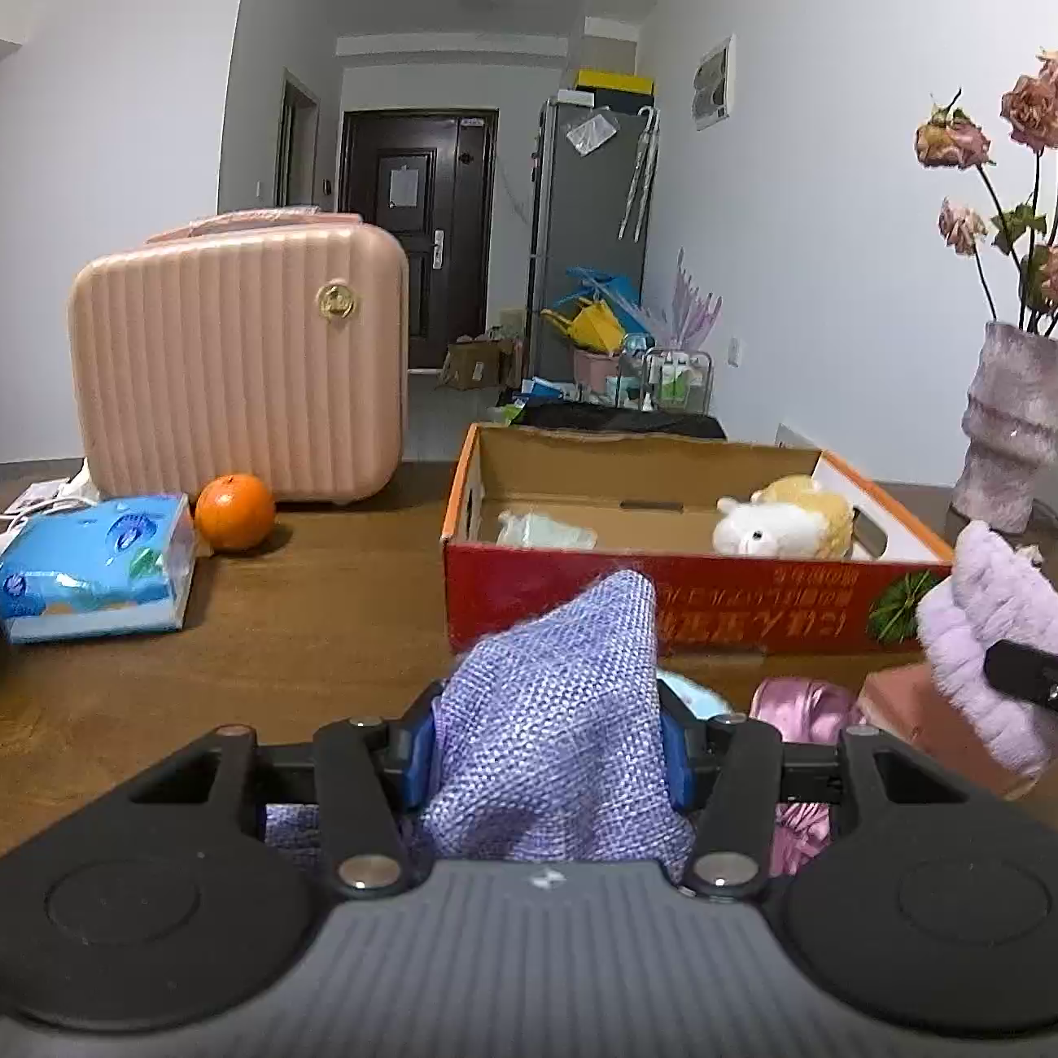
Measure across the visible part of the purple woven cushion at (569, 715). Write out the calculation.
Physical size ≈ 4.7 cm
Edge pixels: (435, 708), (659, 721)
Size in the image = sqrt((659 - 435)^2 + (721 - 708)^2) = 224 px
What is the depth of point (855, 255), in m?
1.149
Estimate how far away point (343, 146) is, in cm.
368.4
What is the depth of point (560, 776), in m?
0.110
